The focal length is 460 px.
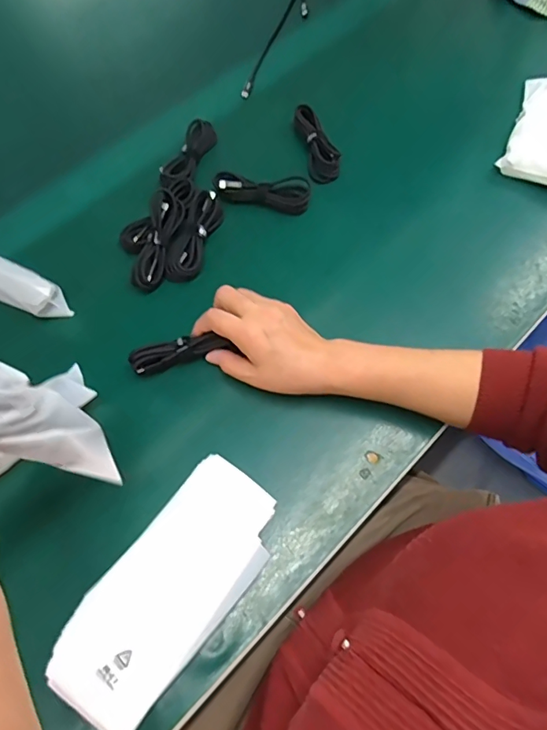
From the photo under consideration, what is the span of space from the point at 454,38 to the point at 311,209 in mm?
417

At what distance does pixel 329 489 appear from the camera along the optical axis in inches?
16.03

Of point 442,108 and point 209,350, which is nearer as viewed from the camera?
point 209,350

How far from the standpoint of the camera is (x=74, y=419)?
0.31 metres

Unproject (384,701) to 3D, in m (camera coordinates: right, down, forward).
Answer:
(0.051, 0.155, 0.213)

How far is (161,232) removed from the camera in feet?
1.62

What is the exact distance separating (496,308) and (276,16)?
0.57 meters

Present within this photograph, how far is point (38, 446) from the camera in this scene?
11.36 inches

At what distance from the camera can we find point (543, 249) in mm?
516

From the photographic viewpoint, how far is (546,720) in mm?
176

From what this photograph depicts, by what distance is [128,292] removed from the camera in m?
0.52

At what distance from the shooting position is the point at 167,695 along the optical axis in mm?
347

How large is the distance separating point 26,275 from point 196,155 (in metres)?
0.25

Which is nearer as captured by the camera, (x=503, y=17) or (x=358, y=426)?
(x=358, y=426)

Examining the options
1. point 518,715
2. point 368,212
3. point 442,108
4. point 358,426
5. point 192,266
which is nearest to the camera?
point 518,715

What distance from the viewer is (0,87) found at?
2.747 feet

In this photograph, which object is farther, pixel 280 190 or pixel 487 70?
pixel 487 70

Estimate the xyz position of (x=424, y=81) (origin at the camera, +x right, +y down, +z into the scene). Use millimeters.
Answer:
(222, -418, 682)

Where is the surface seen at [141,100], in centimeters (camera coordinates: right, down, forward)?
(-19.6, -39.2, 68.5)

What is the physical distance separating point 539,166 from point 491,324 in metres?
0.20

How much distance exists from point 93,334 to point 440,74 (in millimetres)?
625

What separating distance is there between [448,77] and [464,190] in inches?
9.97

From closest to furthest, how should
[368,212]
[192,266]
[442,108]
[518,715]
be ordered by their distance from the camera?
[518,715]
[192,266]
[368,212]
[442,108]
